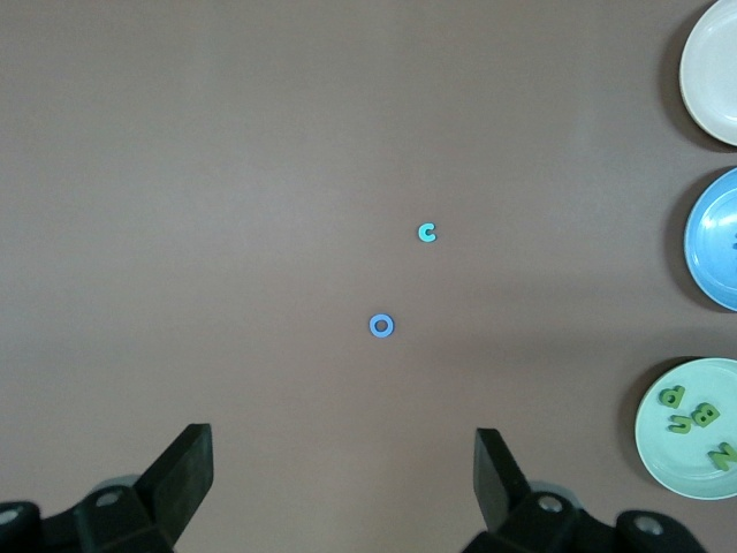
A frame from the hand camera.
In three-dimensional space, how far apart are the spot at pixel 623,507 and the spot at pixel 173,310?
708 mm
How much is the distance from the spot at pixel 549,204 to the spot at pixel 6,151?
769 mm
Not the pixel distance, the real one: how far is the spot at pixel 210,330 from the spot at pixel 192,80?
350 mm
What's the depth of the spot at pixel 202,152 in this frame?
620 mm
From the camera, how far is the spot at pixel 210,330?
642 mm
